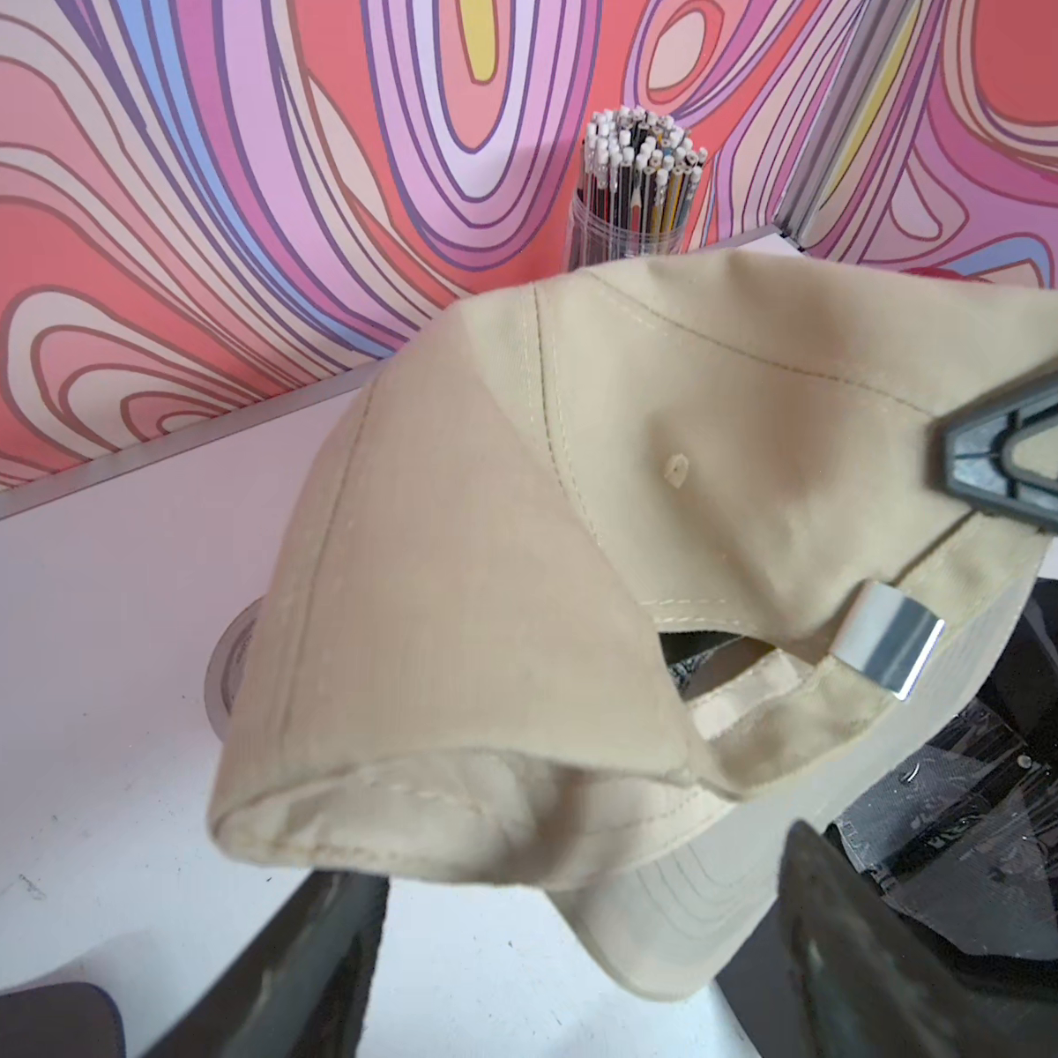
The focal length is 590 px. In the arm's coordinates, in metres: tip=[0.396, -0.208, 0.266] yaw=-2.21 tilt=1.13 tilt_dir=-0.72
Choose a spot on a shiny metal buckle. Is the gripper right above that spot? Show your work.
Shiny metal buckle: pixel (885, 651)
Where the gripper would land: (486, 955)
Error right in the picture ≈ 0.077 m
Error up in the picture ≈ 0.045 m
Picture right, in the arm's axes = (cos(yaw), sin(yaw)) = (cos(-2.21), sin(-2.21)) = (-0.597, -0.803)
Picture up, in the arm's axes = (-sin(yaw), cos(yaw)) = (0.803, -0.597)
Move = error right * picture right + error up * picture up = 0.077 * (-0.597, -0.803) + 0.045 * (0.803, -0.597) = (-0.010, -0.089) m
Target = tip + move = (0.396, -0.208) + (-0.010, -0.089) = (0.386, -0.297) m
Length of the move = sqrt((-0.010)^2 + (-0.089)^2) = 0.090 m
Lined up (within 0.02 m)? 0.090 >= 0.02, so no
